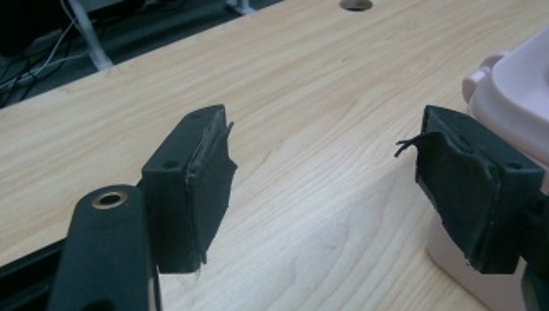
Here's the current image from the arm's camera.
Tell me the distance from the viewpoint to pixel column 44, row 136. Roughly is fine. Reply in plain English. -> From where the picture was taken, pixel column 44, row 136 is about 0.37m away.
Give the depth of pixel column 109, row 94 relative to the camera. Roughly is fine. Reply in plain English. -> Measured from the camera, pixel column 109, row 94 is 0.42m away.
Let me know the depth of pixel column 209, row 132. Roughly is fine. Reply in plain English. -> From the look of it, pixel column 209, row 132 is 0.09m from the camera.
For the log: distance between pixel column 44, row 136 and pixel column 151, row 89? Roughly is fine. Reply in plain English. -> A string stretched from pixel column 44, row 136 to pixel column 151, row 89 would measure 0.11m.
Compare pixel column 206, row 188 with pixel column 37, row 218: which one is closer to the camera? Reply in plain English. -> Between pixel column 37, row 218 and pixel column 206, row 188, the nearer to the camera turns out to be pixel column 206, row 188.
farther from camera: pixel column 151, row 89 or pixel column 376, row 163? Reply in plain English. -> Looking at pixel column 151, row 89 and pixel column 376, row 163, the one further back is pixel column 151, row 89.
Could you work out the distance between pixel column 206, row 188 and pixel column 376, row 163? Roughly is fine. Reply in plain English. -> Measured in 3D, the distance from pixel column 206, row 188 to pixel column 376, row 163 is 0.25m.
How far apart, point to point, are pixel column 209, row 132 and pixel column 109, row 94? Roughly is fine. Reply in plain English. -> Between pixel column 209, row 132 and pixel column 109, row 94, the distance is 0.37m.
